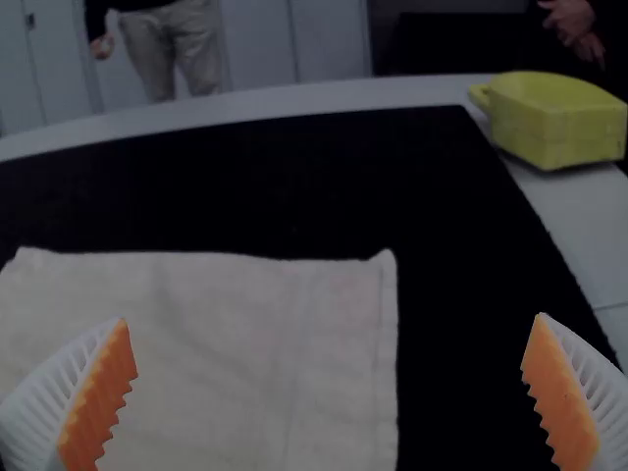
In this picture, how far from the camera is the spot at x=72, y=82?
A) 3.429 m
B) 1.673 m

A

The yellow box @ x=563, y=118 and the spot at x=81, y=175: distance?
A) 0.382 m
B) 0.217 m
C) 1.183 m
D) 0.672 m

D

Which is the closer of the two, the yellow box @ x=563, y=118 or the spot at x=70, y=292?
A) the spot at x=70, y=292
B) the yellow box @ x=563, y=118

A

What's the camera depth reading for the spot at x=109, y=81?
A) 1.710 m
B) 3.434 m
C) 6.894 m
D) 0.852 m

B

